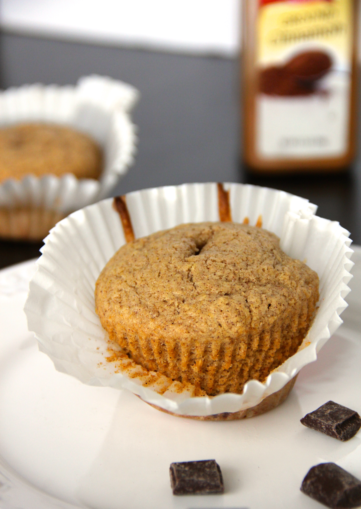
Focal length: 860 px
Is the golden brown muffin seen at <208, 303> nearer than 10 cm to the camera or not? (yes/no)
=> No
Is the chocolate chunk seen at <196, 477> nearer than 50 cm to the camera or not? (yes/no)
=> Yes
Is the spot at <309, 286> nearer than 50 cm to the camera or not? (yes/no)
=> Yes
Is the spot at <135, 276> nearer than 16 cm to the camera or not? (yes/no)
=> No
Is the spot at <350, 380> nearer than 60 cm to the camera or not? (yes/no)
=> Yes
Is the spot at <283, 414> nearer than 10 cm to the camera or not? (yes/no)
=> No
